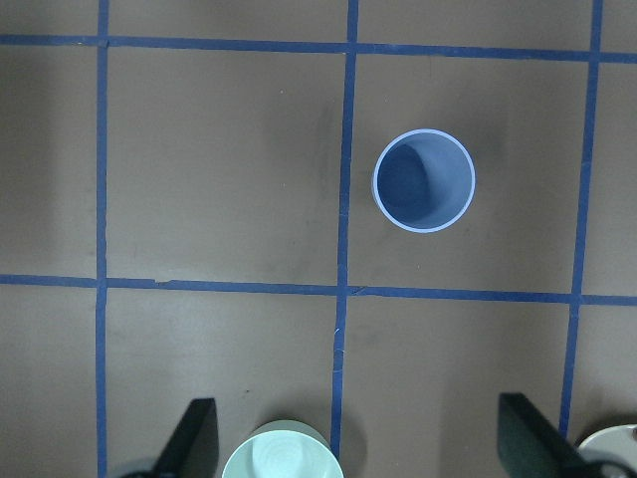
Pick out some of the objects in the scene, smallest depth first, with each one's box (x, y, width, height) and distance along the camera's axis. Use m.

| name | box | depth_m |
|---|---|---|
| blue cup | [372, 129, 104, 104] | 0.452 |
| light green cup | [222, 420, 121, 58] | 0.483 |

